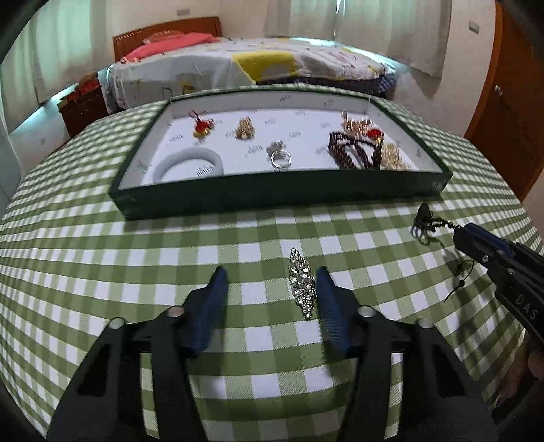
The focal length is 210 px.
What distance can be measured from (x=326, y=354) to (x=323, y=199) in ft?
0.381

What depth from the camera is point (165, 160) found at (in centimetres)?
19.1

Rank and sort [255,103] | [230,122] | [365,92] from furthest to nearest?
[365,92] → [255,103] → [230,122]

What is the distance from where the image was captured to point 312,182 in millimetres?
149

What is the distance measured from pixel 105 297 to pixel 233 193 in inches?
4.94

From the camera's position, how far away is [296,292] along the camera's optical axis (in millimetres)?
120

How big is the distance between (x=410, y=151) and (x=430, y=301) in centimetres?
20.1

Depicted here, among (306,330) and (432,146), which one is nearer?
(306,330)

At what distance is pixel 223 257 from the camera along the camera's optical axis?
136 millimetres

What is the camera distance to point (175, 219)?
0.155m

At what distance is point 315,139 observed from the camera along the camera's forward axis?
0.777ft

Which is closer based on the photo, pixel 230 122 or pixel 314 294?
pixel 314 294

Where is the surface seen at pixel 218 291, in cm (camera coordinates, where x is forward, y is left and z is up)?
(9.9, 2.7, -3.6)

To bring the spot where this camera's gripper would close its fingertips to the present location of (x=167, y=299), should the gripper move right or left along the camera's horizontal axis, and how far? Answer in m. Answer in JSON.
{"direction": "left", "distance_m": 0.066}

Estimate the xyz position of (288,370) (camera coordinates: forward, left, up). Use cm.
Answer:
(9.2, -0.9, -8.2)

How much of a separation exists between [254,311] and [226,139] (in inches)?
7.54

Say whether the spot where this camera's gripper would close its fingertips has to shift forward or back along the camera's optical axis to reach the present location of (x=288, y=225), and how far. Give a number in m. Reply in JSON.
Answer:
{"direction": "forward", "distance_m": 0.025}

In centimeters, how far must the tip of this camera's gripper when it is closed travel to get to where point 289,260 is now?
1.5

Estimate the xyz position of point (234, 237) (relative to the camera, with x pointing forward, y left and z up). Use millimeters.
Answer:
(147, 27, -13)

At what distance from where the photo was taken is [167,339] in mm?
59

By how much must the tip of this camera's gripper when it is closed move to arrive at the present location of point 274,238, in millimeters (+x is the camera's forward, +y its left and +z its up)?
(17, -2, 21)

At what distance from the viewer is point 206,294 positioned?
3.50 inches

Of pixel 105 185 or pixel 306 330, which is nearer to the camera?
pixel 306 330

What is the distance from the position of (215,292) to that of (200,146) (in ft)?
0.595

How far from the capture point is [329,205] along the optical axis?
170mm

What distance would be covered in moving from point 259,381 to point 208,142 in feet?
0.764

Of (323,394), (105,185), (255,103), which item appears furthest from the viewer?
(255,103)
